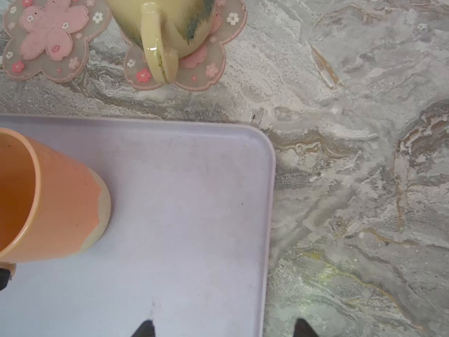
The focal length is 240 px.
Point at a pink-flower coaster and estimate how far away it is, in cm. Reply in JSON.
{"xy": [54, 22], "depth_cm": 30.8}
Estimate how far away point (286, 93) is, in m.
0.25
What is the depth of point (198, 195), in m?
0.24
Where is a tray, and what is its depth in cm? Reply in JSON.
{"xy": [174, 266], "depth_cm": 23.1}
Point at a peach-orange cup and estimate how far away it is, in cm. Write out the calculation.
Location: (45, 219)
Edge pixels: (14, 131), (23, 261)
Apparent span = √((23 - 14)² + (261 - 131)²) = 130 px
Physical span ≈ 8.8 cm
Depth = focal length · physical span / apparent span = 240 · 8.8 / 130 = 16.2 cm
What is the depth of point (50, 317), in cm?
24.0
